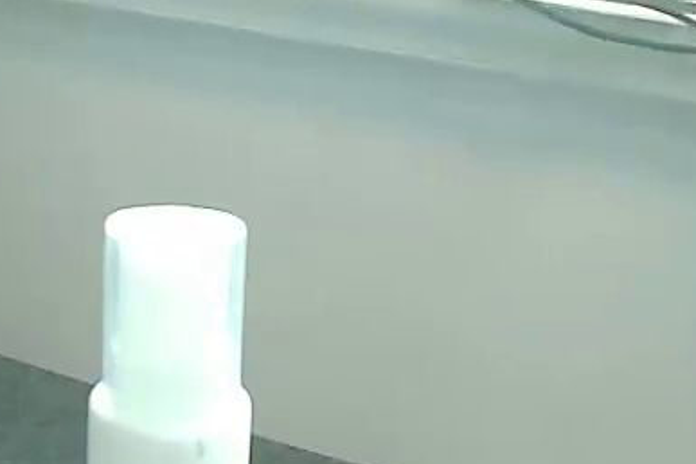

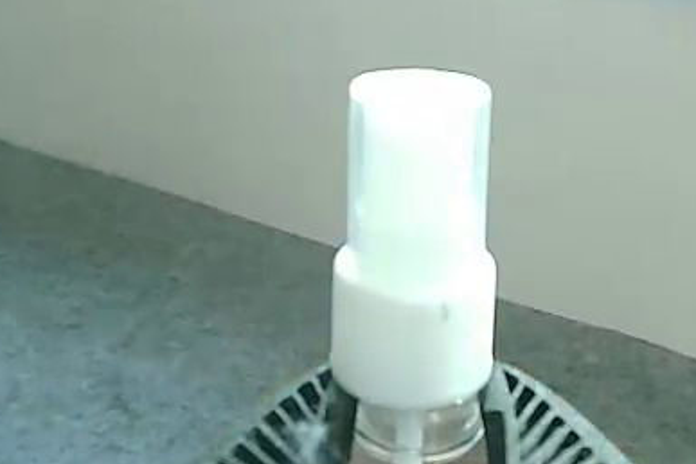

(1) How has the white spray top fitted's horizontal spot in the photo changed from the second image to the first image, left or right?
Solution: left
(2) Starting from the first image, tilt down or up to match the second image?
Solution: down
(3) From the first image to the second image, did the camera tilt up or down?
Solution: down
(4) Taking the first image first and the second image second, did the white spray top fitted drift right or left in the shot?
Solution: right
